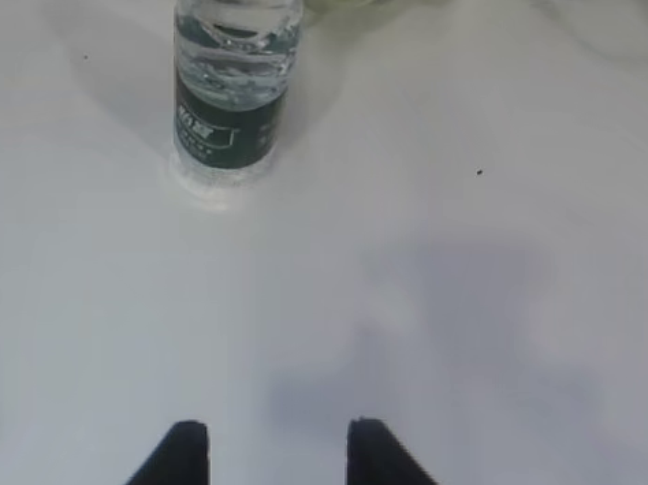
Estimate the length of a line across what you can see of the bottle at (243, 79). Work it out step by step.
Actual span ≈ 5.3 cm
Edges: (177, 79), (287, 79)
Span in the image = 287 - 177 = 110 px
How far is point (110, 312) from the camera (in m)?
0.364
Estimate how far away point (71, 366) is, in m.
0.351
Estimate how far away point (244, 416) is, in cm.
35.4
